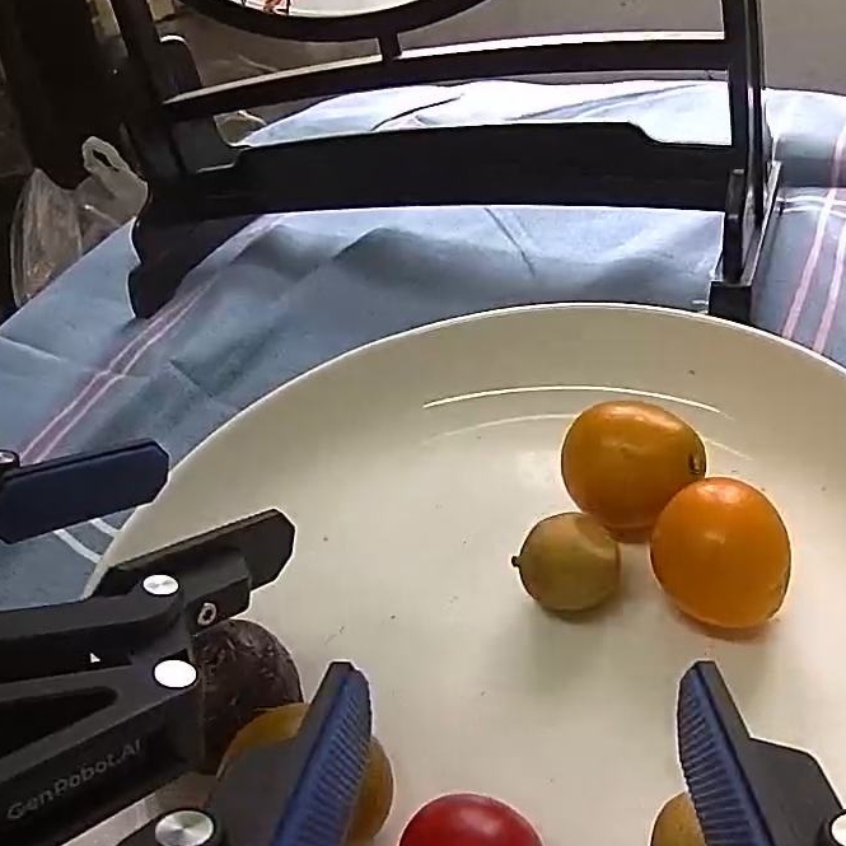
For my lab report, what is the width of the small greenish fruit at pixel (x=569, y=562)? Answer in a sentence. It measures about 2.9 centimeters.
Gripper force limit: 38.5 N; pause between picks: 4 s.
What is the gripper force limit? 38.5 N
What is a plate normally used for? Holding or serving food.
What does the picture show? Robotic grippers are positioned over a cream plate of small fruits on a blue striped cloth.
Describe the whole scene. A large cream plate holding several round fruits sits on a blue cloth with pink and white stripes. Black robotic gripper parts with blue ribbed pads reach in from the left and the bottom. Behind the plate stands a dark frame, with a clear plastic bag off to the left.
